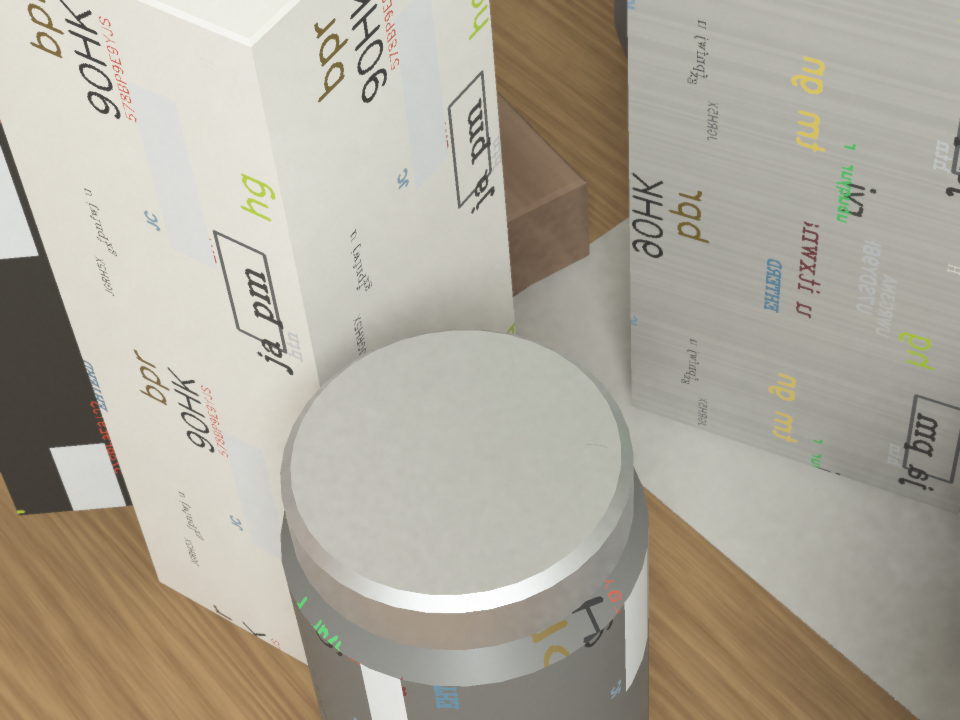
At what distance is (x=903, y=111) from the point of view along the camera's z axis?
0.401 meters

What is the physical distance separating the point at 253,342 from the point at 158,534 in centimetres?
11.2

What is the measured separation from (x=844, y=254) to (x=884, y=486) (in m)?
0.081

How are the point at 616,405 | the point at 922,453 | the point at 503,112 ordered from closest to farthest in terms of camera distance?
the point at 616,405
the point at 922,453
the point at 503,112

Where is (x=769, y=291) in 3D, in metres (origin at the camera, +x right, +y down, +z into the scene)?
(0.068, -0.016, 0.460)

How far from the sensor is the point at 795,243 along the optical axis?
44.4 cm

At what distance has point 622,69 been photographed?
1.987 feet

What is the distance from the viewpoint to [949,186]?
410 millimetres

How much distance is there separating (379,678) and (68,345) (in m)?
0.168

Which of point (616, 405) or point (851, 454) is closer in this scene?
point (616, 405)

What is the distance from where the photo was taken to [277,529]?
429 millimetres

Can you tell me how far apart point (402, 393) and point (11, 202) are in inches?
5.19

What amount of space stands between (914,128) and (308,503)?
0.161 metres

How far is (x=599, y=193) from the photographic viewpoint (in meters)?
0.572

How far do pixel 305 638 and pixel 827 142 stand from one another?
6.34 inches

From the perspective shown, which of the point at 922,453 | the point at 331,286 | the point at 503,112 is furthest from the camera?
the point at 503,112

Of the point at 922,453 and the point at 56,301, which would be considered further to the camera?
the point at 922,453

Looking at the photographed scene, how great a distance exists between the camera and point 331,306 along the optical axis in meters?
0.363

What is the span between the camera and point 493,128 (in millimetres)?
391

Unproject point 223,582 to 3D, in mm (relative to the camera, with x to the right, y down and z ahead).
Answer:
(-62, 53, 468)

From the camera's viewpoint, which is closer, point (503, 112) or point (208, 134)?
point (208, 134)

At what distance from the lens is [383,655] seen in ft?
1.052

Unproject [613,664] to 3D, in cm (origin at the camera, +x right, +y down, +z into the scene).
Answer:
(2.3, 5.2, 33.5)
